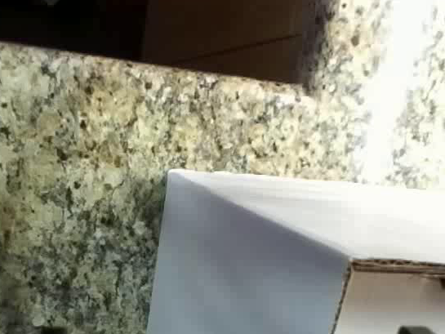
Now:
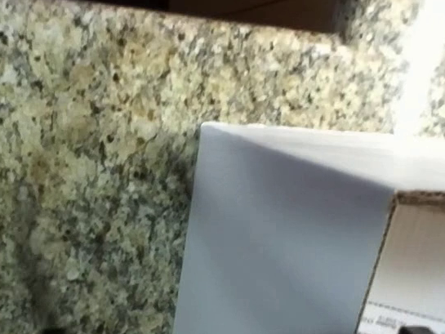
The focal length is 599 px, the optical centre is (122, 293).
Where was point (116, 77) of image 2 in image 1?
[83, 124]
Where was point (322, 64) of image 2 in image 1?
[287, 113]
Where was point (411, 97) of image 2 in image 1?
[374, 146]
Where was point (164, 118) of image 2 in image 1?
[131, 164]
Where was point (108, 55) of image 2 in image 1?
[75, 102]
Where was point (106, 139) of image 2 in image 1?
[73, 185]
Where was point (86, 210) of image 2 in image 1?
[53, 256]
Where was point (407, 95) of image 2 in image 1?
[369, 144]
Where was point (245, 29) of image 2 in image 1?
[211, 79]
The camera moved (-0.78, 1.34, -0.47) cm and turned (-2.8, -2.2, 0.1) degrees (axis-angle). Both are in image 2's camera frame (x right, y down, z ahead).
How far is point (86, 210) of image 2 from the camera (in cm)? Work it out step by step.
Same point in image 1: (53, 256)
Lens distortion: small
Corrected for the turn = (53, 256) rotated by (2.8, 2.2, -0.1) degrees = (76, 227)
Disparity in y = 227 - 210 = 17 px
Pixels from centre = 227 - 293 = -66 px
Depth = (focal length × move down - pixels from centre × move ahead) / disparity = (599 × 1.34 - (-66) × (-0.47)) / 17 = (802.66 - 31.02) / 17 = 771.64 / 17 = 45.4 cm
